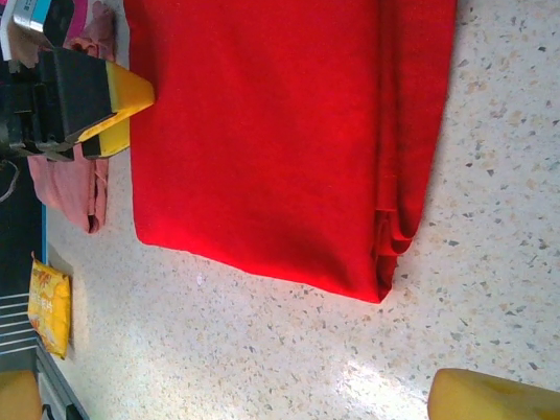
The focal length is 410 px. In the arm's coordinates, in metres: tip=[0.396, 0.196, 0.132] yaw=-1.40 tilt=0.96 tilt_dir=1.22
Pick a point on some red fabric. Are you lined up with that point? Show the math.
Red fabric: pixel (284, 143)
Spot straight below the gripper: (461, 313)
Error right in the image ≈ -0.079 m
Error up in the image ≈ 0.080 m
Image right, in the arm's axes = (cos(yaw), sin(yaw)) = (cos(-1.40), sin(-1.40)) = (0.170, -0.985)
Image up, in the arm's axes = (-sin(yaw), cos(yaw)) = (0.985, 0.170)
Move = error right · image right + error up · image up = -0.079 · (0.170, -0.985) + 0.080 · (0.985, 0.170) = (0.065, 0.091) m
New position = tip + move = (0.396, 0.196) + (0.065, 0.091) = (0.461, 0.287) m
Length of the move = √(0.065² + 0.091²) = 0.112 m
Lined up (within 0.02 m)? 0.112 ≥ 0.02, so no
